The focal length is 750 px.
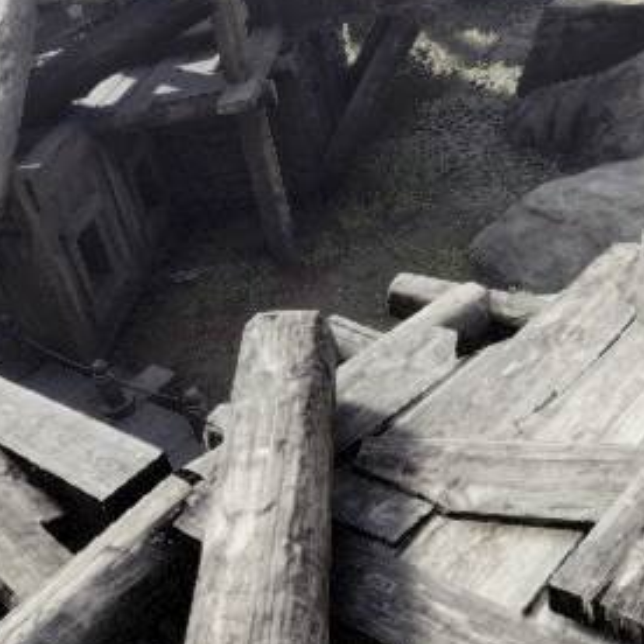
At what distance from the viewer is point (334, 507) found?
285cm

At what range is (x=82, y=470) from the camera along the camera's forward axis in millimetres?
3318

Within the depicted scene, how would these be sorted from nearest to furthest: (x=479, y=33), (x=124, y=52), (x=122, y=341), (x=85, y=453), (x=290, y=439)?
(x=290, y=439)
(x=85, y=453)
(x=124, y=52)
(x=122, y=341)
(x=479, y=33)

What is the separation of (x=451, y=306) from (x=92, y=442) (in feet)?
7.32

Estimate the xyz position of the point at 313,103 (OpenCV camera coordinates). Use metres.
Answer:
(-0.24, -3.78, 14.42)

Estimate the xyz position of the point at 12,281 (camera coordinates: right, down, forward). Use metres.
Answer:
(-4.10, -0.50, 9.71)

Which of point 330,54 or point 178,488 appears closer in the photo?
point 178,488

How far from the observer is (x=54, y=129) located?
10728 millimetres

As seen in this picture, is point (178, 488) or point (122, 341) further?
point (122, 341)

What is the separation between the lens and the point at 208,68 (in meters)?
11.5

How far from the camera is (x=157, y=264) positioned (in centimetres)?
1286

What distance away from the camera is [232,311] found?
11097 mm

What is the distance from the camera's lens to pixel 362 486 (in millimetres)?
2974

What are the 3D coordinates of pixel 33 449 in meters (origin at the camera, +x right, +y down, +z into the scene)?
(-1.45, 0.64, 3.56)

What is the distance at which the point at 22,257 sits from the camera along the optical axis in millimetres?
9429

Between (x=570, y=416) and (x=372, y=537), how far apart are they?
1.19 m

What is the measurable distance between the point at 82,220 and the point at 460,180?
6.21 metres

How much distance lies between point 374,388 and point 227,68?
7878 mm

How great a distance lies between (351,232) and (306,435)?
32.9 ft

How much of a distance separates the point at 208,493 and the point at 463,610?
116 cm

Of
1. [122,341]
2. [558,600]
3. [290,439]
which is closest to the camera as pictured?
[558,600]

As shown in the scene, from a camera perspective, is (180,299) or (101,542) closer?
(101,542)

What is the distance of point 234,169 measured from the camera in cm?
1364
